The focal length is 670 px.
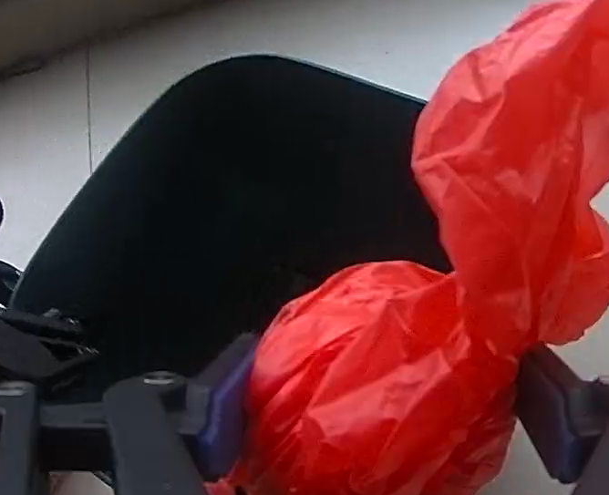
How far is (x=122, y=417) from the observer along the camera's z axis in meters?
0.088

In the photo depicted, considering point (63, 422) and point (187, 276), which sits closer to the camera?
point (63, 422)

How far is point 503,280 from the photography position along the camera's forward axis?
3.93 inches

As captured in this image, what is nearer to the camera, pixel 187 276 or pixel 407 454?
pixel 407 454

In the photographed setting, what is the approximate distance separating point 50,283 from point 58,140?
0.372m

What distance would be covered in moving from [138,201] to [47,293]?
0.074 metres

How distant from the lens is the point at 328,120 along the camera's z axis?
0.352m

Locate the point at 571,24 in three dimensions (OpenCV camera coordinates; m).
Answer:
(0.041, -0.034, 0.095)

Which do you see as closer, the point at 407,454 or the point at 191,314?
the point at 407,454

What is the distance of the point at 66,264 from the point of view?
1.150ft

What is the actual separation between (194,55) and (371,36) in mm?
190

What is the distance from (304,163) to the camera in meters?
0.389

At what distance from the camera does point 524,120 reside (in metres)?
0.095

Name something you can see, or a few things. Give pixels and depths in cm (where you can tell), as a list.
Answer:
- bin [217,208]: 41.9 cm
- knotted red plastic bag [397,407]

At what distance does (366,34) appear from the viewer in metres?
0.678

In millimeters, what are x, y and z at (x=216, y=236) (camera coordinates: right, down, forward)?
(-57, -7, 438)

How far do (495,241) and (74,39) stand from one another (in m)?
0.759

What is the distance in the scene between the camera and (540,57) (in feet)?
0.311
